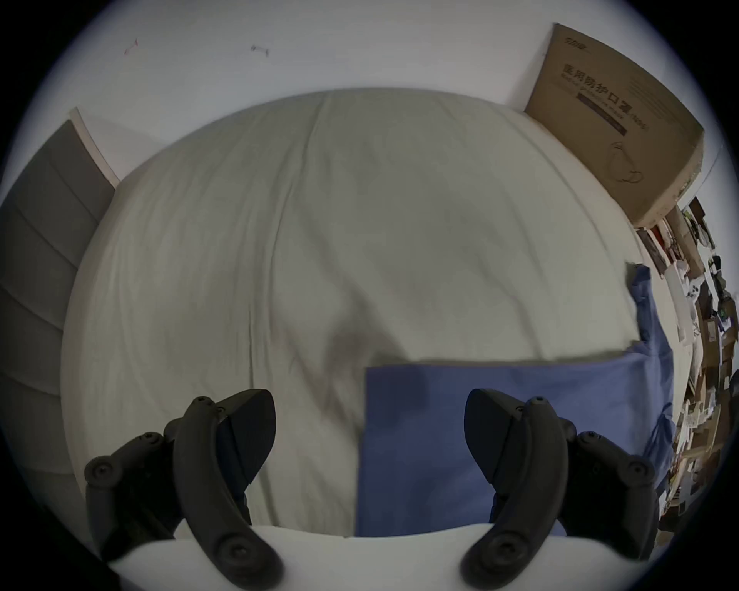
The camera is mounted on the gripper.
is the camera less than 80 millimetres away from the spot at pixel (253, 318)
no
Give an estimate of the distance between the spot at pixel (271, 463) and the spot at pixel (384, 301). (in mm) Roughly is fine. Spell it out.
one hundred forty-five millimetres
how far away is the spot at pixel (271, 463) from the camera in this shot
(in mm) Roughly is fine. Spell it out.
one hundred twelve millimetres
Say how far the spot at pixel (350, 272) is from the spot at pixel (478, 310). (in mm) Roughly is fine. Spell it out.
one hundred eight millimetres
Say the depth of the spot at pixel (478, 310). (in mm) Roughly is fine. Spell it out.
one hundred sixty-three millimetres
